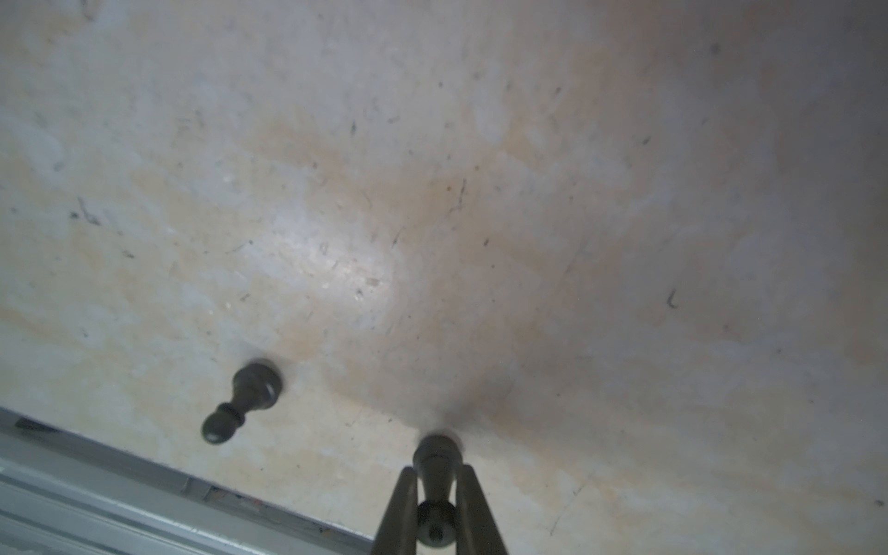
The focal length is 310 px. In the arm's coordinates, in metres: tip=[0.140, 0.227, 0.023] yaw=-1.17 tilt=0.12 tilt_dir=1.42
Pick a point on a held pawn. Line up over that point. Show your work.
Held pawn: at (434, 457)
Where the gripper would land: (440, 467)
Gap right in the image ~ -0.002 m
Gap up in the image ~ -0.003 m
Image right, in the arm's axes = (cos(yaw), sin(yaw)) = (cos(-1.17), sin(-1.17)) = (0.390, -0.921)
Image up, in the arm's axes = (-sin(yaw), cos(yaw)) = (0.921, 0.390)
Move = gap right * image right + gap up * image up = -0.002 * (0.390, -0.921) + (-0.003) * (0.921, 0.390) = (-0.004, 0.001) m
Goal = tip + move = (0.140, 0.227) + (-0.004, 0.001) = (0.136, 0.228) m
Distance to move = sqrt((-0.004)**2 + 0.001**2) = 0.004 m
Lined up before the move (within 0.02 m)? 0.004 < 0.02, so yes
